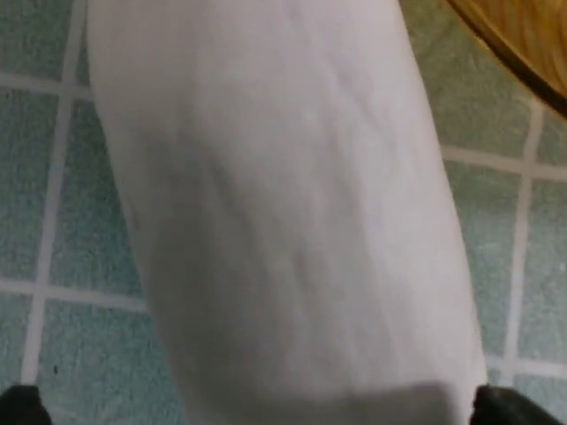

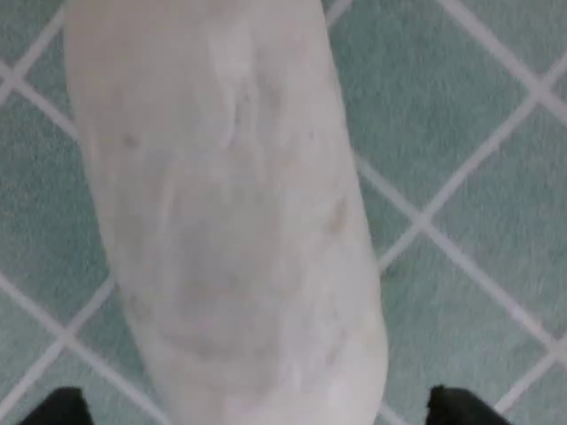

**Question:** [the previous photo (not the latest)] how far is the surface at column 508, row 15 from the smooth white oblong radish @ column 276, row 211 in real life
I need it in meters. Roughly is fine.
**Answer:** 0.06 metres

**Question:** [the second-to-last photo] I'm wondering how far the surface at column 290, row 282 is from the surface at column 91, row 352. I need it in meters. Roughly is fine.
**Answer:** 0.06 metres

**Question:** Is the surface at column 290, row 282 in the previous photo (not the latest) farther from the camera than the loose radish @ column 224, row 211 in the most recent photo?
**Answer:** no

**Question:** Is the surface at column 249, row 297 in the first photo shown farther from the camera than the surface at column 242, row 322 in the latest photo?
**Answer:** no

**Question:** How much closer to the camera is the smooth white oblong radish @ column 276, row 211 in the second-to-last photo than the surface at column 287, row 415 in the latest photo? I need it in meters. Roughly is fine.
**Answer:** 0.05 metres

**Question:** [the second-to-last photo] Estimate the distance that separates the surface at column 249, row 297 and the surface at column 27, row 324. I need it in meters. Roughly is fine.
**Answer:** 0.06 metres

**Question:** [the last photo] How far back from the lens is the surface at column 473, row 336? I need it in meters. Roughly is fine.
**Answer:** 0.20 metres

